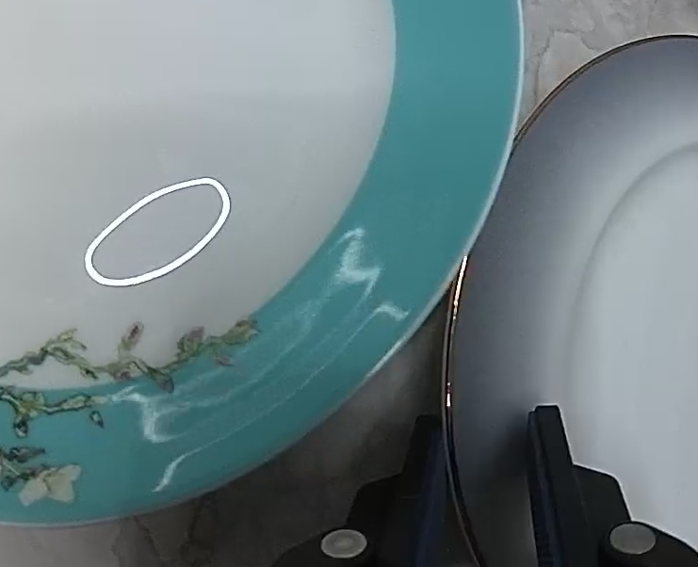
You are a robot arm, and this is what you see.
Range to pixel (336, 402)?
About 10.5 cm

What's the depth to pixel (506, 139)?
About 11.6 cm

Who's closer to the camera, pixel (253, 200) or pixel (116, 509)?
Pixel (116, 509)

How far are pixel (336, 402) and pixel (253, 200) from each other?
About 5.5 cm

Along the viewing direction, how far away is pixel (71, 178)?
About 12.8 cm

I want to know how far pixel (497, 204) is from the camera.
About 12.9 cm

